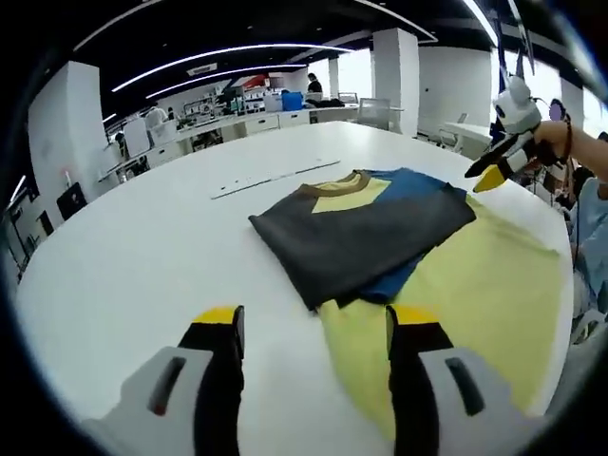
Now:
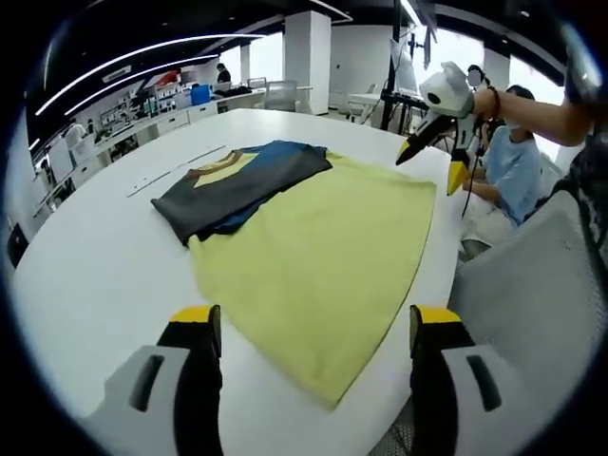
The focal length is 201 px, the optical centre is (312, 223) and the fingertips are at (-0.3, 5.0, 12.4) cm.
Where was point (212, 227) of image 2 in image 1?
[357, 291]
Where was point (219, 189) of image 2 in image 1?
[354, 225]
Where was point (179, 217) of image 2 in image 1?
[294, 255]
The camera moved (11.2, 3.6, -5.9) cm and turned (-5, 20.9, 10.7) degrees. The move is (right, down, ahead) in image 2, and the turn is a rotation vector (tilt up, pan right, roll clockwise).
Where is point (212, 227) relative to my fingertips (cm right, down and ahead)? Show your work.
Same point in image 1: (357, 291)
Lens distortion: too large to triangulate
Depth ~ 23.0 cm
Right of the camera ~ -12.6 cm
Down from the camera ~ 0.5 cm
From the fingertips = (right, down, depth) - fingertips = (-12.6, 0.5, 23.0) - (-0.3, 5.0, 12.4) = (-12.3, -4.5, 10.6) cm
Would the fingertips close on that exact spot? no
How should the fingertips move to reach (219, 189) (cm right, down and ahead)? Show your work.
Same point in image 1: (354, 225)
Lens distortion: too large to triangulate
Depth ~ 30.4 cm
Right of the camera ~ -15.4 cm
Down from the camera ~ -5.6 cm
From the fingertips = (right, down, depth) - fingertips = (-15.4, -5.6, 30.4) - (-0.3, 5.0, 12.4) = (-15.1, -10.6, 18.0) cm
Would the fingertips close on that exact spot? no
